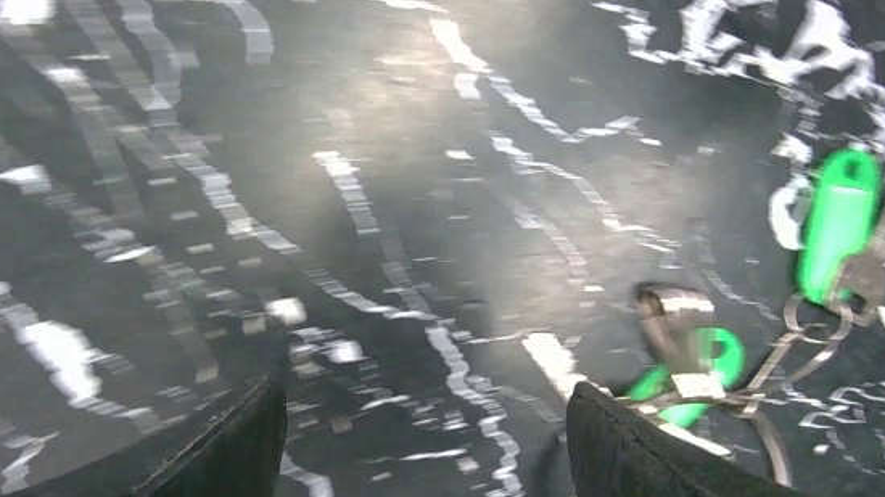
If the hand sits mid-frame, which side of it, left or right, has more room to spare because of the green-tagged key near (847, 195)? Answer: left
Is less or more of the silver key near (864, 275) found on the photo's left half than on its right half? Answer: less
